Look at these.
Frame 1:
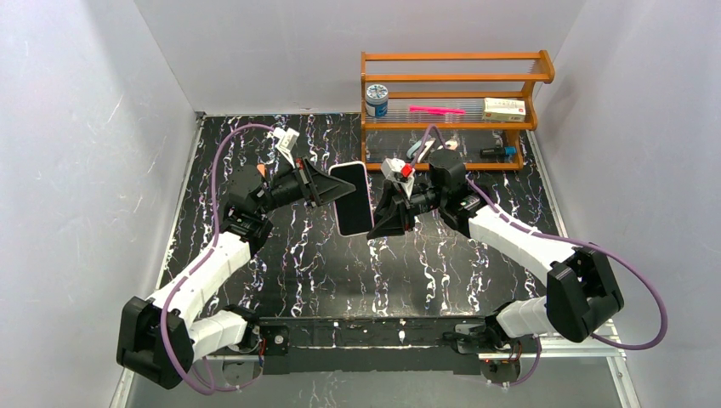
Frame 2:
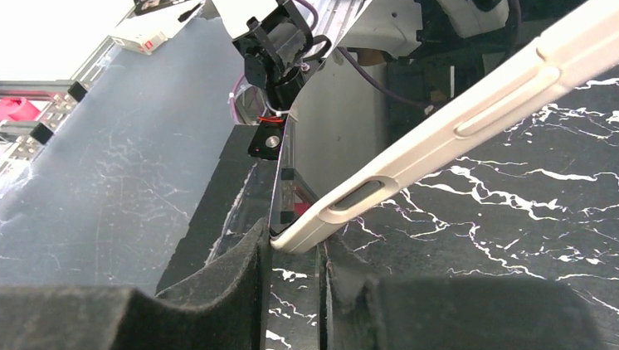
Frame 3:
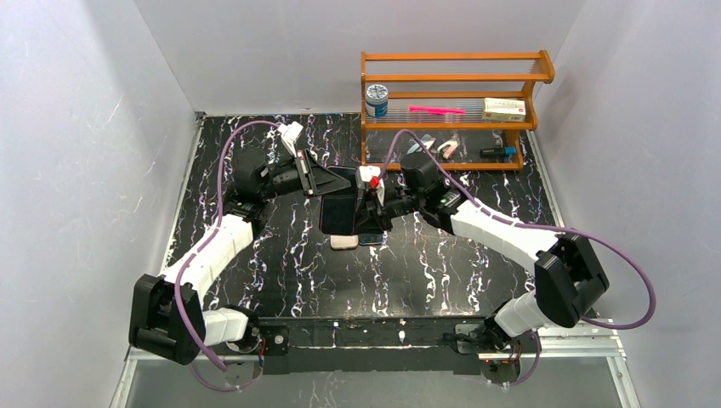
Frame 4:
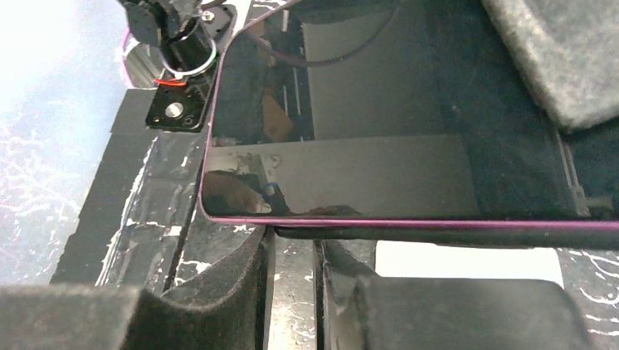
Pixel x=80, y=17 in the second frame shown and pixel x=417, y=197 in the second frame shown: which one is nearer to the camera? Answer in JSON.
{"result": "pixel x=417, y=197 in the second frame shown"}
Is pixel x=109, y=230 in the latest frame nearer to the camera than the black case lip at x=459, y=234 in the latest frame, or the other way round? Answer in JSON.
{"result": "black case lip at x=459, y=234 in the latest frame"}
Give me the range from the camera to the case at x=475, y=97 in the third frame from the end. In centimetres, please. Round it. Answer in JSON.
{"result_cm": 6}
